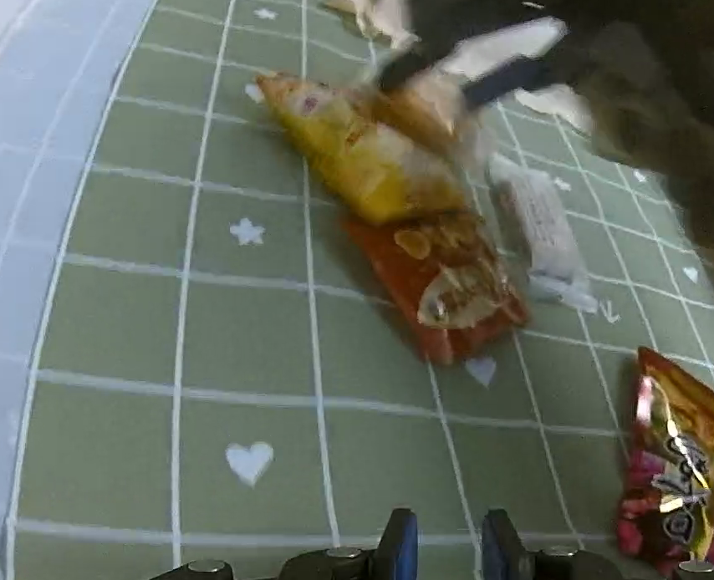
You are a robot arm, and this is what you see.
Where along the depth axis is the spot at 112,530, counting from the camera?
Answer:
0.158 m.
how far away is the spot at 672,468 from the camera in this shot
Answer:
0.236 m.
Let me know the depth of the spot at 648,526.
Answer:
0.216 m.
Along the viewing direction, how far away is the spot at 28,252?
Answer:
0.205 m.
Compare the depth of the spot at 73,505 and the spot at 505,278; which is closer to the camera?
Answer:
The spot at 73,505.
